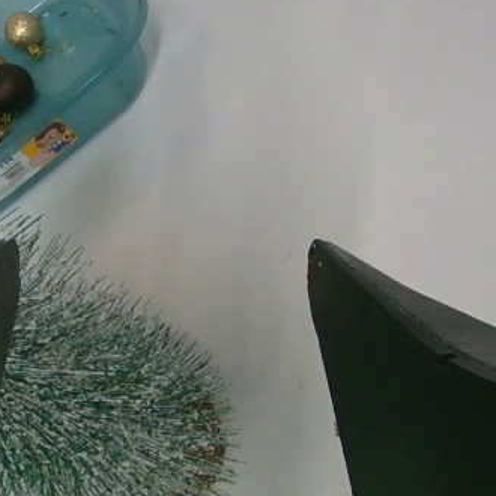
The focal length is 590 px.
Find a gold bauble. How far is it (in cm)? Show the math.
Location: (24, 27)
Endpoints: (6, 21), (42, 40)
Span in the image = sqrt((42 - 6)^2 + (40 - 21)^2) = 41 px
Real span: about 3.9 cm
Distance from the camera = focal length * real span / span in the image = 590 * 3.9 / 41 = 56.1 cm
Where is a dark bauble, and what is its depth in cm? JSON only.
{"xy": [6, 87], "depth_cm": 53.9}
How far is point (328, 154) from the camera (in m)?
0.433
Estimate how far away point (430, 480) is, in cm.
8.0
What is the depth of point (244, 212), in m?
0.440
